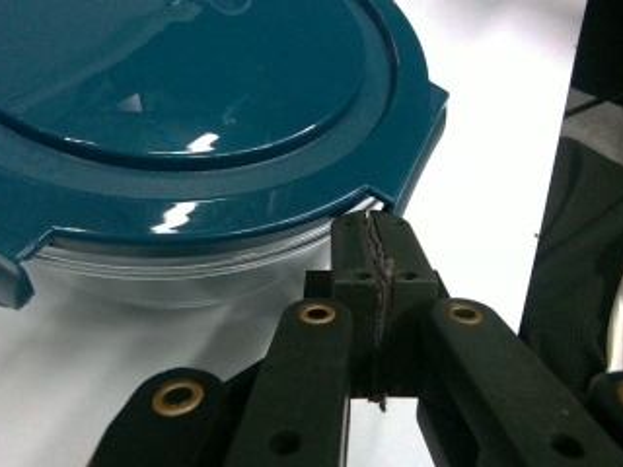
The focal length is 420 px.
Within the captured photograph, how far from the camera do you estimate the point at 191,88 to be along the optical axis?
0.315 ft

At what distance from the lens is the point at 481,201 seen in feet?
0.65

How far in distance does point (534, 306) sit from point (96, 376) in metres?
0.24

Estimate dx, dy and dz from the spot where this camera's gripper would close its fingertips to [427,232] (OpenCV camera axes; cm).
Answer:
(3.6, -0.8, 6.9)

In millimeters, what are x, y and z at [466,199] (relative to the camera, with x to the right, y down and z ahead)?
(73, -16, 197)

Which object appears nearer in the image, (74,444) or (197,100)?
(197,100)

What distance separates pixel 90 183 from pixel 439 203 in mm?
150

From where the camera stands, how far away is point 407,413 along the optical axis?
0.14 metres

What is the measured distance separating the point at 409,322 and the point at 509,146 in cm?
18.5

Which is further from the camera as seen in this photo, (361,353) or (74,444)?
(74,444)

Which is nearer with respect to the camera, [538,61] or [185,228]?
[185,228]

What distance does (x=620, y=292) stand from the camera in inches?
9.70

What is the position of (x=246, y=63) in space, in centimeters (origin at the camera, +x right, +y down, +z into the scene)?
(-1.6, -4.2, 10.4)

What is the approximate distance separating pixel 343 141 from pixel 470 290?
0.10 meters

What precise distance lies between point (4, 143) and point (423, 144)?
9.1cm

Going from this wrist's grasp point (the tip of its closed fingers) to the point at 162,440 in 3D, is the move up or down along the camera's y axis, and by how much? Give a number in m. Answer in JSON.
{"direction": "down", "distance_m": 0.017}

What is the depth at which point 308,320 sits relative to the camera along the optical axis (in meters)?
0.07

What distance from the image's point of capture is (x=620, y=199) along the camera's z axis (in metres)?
0.29

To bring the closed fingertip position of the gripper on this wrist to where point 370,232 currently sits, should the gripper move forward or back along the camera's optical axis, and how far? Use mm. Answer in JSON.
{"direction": "back", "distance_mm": 24}

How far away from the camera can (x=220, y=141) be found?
0.297ft

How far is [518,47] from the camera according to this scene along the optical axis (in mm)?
285

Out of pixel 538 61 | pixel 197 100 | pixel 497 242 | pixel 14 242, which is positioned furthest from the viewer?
pixel 538 61

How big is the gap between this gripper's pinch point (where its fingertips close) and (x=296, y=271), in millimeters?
51

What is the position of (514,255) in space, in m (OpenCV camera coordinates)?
(0.091, 0.010, 0.185)

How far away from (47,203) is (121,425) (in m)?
0.05

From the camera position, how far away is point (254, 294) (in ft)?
0.49

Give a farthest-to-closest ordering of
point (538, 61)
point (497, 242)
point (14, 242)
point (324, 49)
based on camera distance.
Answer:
point (538, 61) → point (497, 242) → point (324, 49) → point (14, 242)
